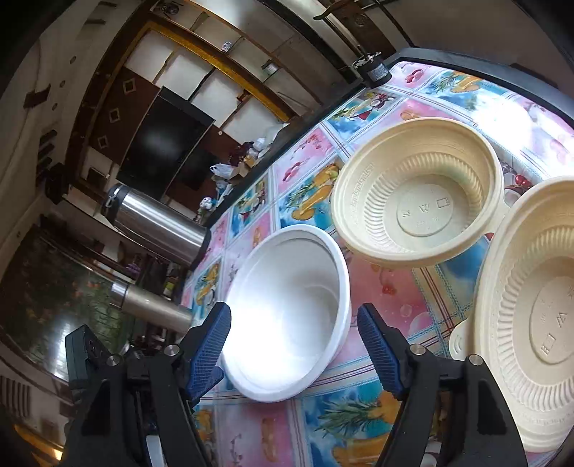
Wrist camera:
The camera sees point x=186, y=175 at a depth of 220.7 cm.
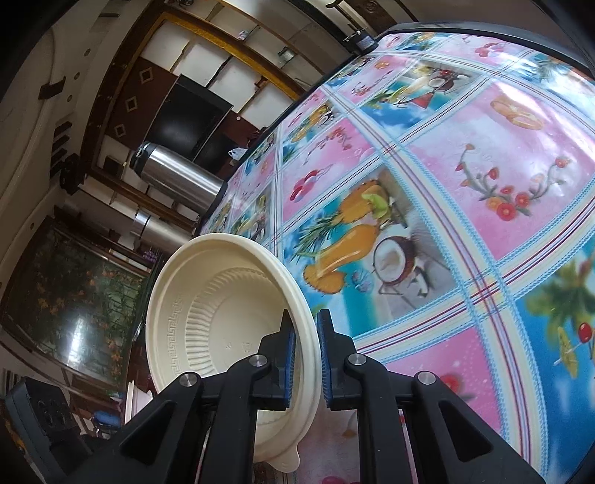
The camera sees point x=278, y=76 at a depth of 164.7 cm.
